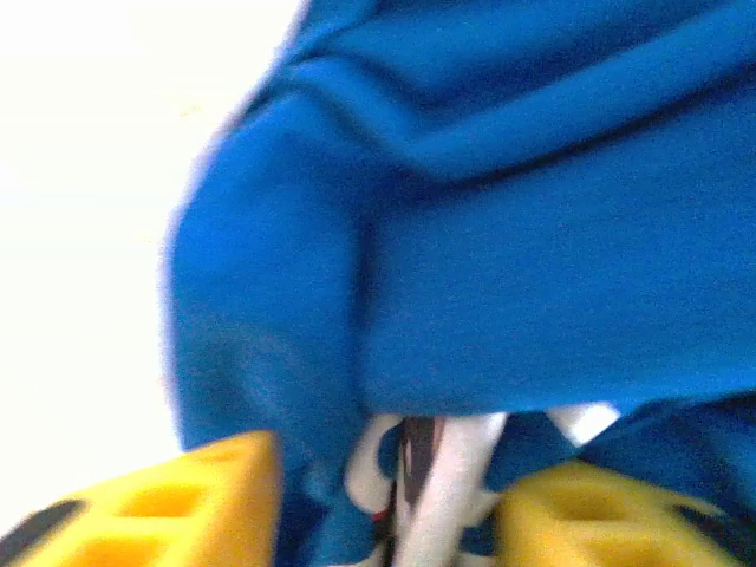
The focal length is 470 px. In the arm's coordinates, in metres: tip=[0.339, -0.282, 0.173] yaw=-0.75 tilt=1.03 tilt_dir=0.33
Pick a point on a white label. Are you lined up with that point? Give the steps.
White label: pixel (443, 473)
Spot straight below the gripper: (158, 468)
Error right in the picture ≈ -0.015 m (as if seen from straight overhead; perspective puts the point's pixel right of the landing spot)
Error up in the picture ≈ -0.004 m
Picture right, in the arm's axes = (cos(yaw), sin(yaw)) = (cos(-0.75), sin(-0.75)) = (0.732, -0.682)
Picture up, in the arm's axes = (-sin(yaw), cos(yaw)) = (0.682, 0.732)
Move = error right · picture right + error up · picture up = -0.015 · (0.732, -0.682) + (-0.004) · (0.682, 0.732) = (-0.014, 0.007) m
Target = tip + move = (0.339, -0.282) + (-0.014, 0.007) = (0.325, -0.275) m
Length of the move = √((-0.014)² + 0.007²) = 0.016 m
Lined up (within 0.02 m)? 0.016 < 0.02, so yes
